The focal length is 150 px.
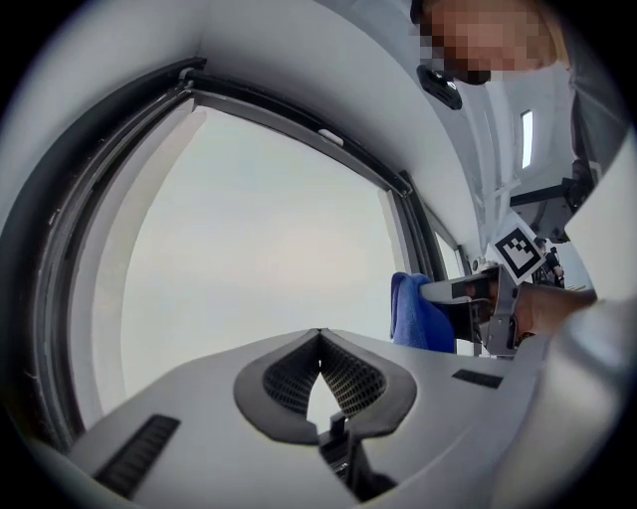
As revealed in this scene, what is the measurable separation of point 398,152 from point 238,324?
778 mm

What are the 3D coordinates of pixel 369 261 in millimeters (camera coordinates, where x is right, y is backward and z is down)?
(148, -420, 18)

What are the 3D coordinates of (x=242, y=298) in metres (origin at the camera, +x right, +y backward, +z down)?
(-0.120, -0.217, 0.068)

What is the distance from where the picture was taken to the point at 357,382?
0.215ft

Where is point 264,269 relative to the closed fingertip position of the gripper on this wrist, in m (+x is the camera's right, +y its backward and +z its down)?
(-0.102, -0.140, -0.029)

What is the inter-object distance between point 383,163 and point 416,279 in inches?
17.35

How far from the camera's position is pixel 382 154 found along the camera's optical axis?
535 millimetres

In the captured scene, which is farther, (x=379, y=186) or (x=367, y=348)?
(x=379, y=186)

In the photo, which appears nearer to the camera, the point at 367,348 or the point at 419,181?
the point at 367,348

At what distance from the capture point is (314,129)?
31.7 centimetres

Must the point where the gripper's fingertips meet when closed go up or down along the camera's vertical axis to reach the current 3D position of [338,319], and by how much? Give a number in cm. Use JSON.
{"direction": "down", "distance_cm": 8.6}

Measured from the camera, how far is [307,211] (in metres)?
0.34

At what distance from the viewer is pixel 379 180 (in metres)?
0.57

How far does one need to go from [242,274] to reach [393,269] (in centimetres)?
45.4

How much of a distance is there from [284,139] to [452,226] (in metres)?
1.50

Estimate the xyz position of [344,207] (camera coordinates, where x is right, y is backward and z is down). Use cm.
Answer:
(7.8, -42.8, -14.4)

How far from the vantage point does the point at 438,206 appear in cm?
84.8

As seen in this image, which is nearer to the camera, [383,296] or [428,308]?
[428,308]

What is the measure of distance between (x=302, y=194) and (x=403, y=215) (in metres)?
0.44

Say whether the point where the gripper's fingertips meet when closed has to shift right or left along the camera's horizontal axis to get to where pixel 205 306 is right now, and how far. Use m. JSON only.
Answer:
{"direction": "left", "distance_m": 0.172}

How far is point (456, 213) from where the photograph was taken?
2.959 ft

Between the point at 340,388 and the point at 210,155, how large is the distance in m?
0.41

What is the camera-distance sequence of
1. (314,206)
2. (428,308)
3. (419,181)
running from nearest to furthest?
(428,308)
(314,206)
(419,181)

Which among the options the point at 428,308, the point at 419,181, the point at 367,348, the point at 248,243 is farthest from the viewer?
the point at 419,181

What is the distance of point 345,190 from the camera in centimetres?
45.8

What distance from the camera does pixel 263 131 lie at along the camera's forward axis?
331 mm

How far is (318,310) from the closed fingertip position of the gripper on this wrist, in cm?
18.8
